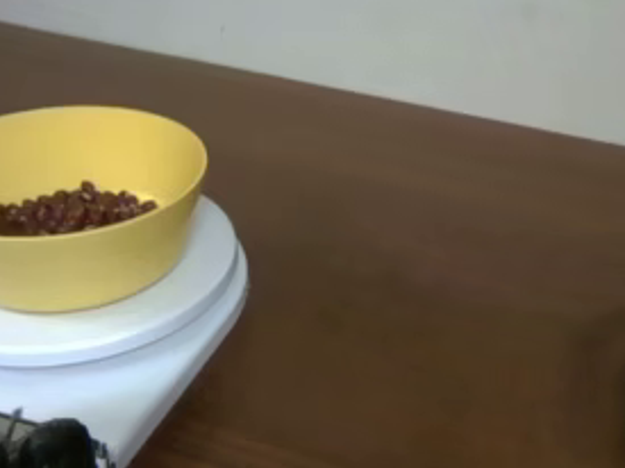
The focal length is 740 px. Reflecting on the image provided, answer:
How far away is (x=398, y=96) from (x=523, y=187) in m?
0.169

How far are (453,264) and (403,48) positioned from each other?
25.3cm

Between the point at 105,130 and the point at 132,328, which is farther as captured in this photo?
the point at 105,130

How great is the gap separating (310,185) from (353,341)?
164 millimetres

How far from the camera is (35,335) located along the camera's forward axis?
1.067ft

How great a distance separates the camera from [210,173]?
1.714ft

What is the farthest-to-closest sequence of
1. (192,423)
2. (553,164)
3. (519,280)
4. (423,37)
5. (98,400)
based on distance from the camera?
(423,37) > (553,164) > (519,280) > (192,423) > (98,400)

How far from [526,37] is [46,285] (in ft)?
1.360

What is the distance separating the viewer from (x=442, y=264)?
1.431 ft

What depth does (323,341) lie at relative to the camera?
37.7 centimetres

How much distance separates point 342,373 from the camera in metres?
0.358

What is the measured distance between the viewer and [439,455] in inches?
12.41

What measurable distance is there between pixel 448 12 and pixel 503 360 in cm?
33.0

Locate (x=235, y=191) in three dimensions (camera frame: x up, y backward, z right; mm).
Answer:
(28, -502, -48)

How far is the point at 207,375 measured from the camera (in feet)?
1.174

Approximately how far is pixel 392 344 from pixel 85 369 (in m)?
0.141

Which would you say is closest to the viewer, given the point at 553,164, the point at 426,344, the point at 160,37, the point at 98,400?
the point at 98,400

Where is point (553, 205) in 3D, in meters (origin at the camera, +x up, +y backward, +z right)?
(0.019, -0.497, 0.169)

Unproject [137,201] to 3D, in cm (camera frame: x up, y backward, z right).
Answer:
(1.7, -39.7, -8.5)

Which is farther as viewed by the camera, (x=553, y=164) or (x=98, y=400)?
(x=553, y=164)

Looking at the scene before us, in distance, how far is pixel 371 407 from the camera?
1.113 feet

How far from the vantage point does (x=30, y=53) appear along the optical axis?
0.698m

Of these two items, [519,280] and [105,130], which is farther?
[519,280]
